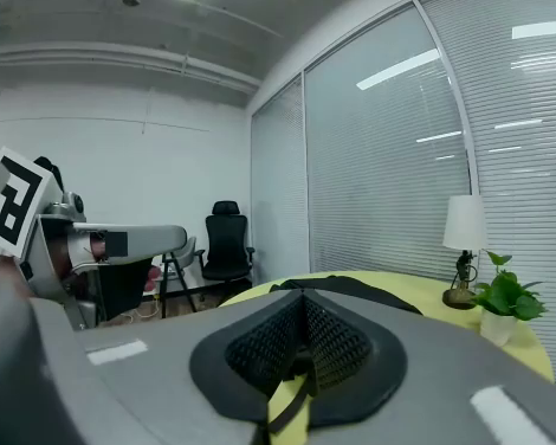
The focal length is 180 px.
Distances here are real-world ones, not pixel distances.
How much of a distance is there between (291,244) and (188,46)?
115.34 inches

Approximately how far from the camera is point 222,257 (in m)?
2.204

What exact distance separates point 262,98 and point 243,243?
6.107 ft

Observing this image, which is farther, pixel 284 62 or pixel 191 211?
pixel 191 211

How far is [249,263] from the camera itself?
6.988 feet

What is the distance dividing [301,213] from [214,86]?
2.319m

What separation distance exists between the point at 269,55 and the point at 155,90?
1.599 metres

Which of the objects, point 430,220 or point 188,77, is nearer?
point 430,220

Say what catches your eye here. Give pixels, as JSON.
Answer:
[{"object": "backpack", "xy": [340, 289]}]

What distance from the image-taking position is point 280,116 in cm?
165.6

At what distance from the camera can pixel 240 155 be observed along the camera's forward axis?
7.811 feet

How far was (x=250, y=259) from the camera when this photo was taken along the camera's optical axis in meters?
2.123

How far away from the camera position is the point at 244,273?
6.208ft

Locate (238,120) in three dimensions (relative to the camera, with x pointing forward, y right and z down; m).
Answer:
(2.340, -0.618, -1.465)

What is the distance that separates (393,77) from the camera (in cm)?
69.3

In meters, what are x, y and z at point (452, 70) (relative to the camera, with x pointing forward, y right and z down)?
(0.421, 0.837, -0.725)

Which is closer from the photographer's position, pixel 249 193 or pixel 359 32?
pixel 359 32

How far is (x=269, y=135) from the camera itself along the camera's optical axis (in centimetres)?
186.8
